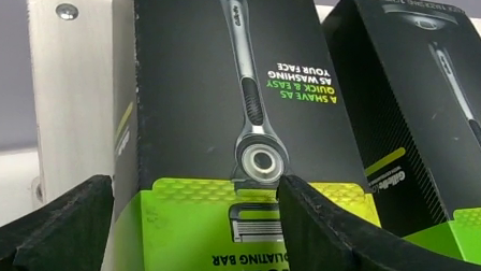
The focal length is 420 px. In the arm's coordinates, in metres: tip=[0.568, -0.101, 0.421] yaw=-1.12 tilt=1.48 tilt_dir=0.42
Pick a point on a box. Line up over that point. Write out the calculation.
Box: at (228, 100)
Where the gripper would land: (194, 180)
Error right in the picture ≈ 0.014 m
Error up in the picture ≈ 0.039 m
Picture right, in the arm's axes = (cos(yaw), sin(yaw)) = (cos(-1.12), sin(-1.12)) = (0.436, -0.900)
Picture up, in the arm's axes = (-sin(yaw), cos(yaw)) = (0.900, 0.436)
Move = error right × picture right + error up × picture up = 0.014 × (0.436, -0.900) + 0.039 × (0.900, 0.436) = (0.041, 0.004) m
New position = tip + move = (0.568, -0.101) + (0.041, 0.004) = (0.609, -0.097) m
Distance to move = √(0.041² + 0.004²) = 0.041 m
Lined up before the move (within 0.02 m)? 0.041 ≥ 0.02, so no
